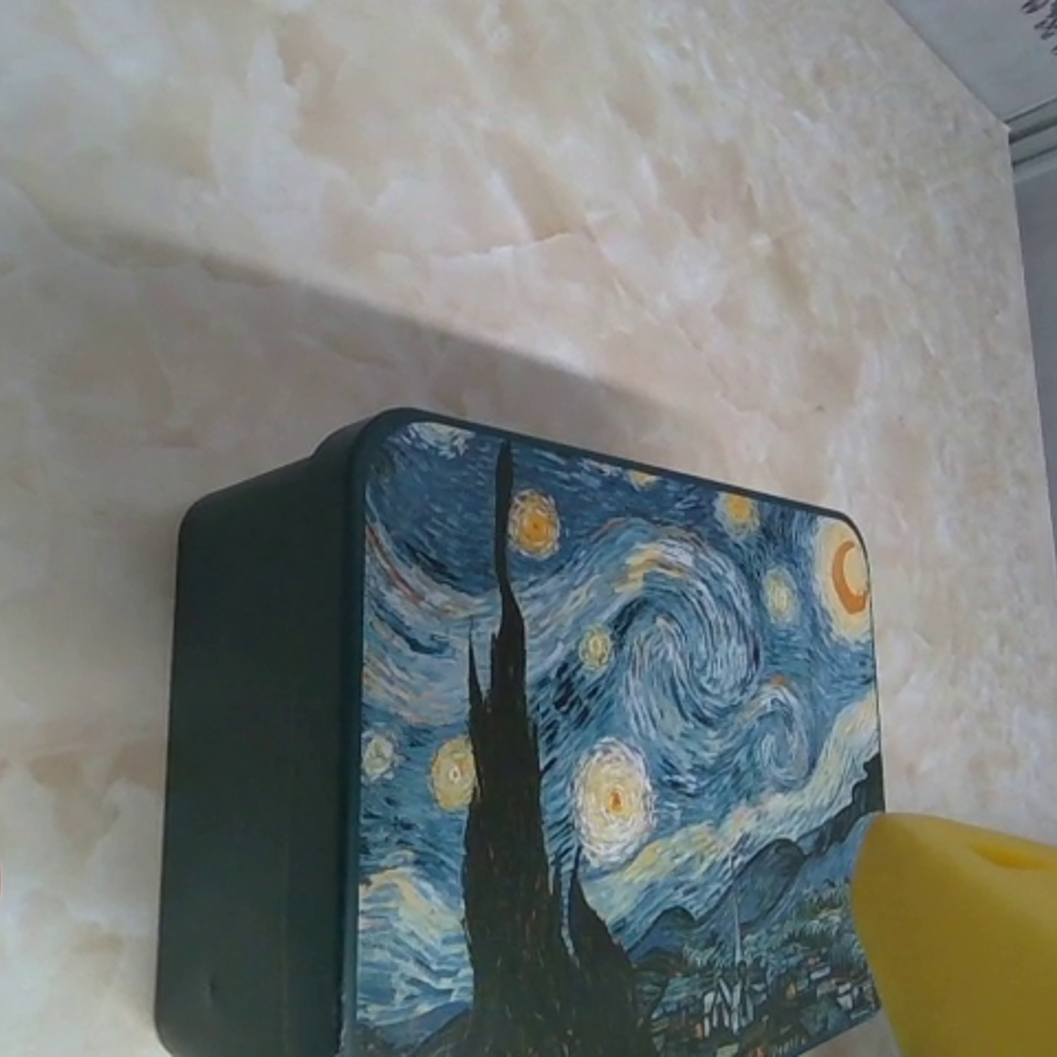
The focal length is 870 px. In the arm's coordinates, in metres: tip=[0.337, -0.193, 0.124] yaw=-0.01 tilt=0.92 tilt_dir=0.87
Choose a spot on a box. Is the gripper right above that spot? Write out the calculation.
Box: at (527, 736)
Spot straight below the gripper: (76, 785)
Error right in the picture: about 0.051 m
Error up in the picture: about 0.011 m
Picture right, in the arm's axes = (cos(yaw), sin(yaw)) = (cos(-0.01), sin(-0.01)) = (1.000, -0.010)
Picture up, in the arm's axes = (-sin(yaw), cos(yaw)) = (0.010, 1.000)
Move = error right * picture right + error up * picture up = 0.051 * (1.000, -0.010) + 0.011 * (0.010, 1.000) = (0.051, 0.010) m
New position = tip + move = (0.337, -0.193) + (0.051, 0.010) = (0.388, -0.183) m
Length of the move = sqrt(0.051^2 + 0.010^2) = 0.052 m
Lined up (within 0.02 m)? 0.052 >= 0.02, so no
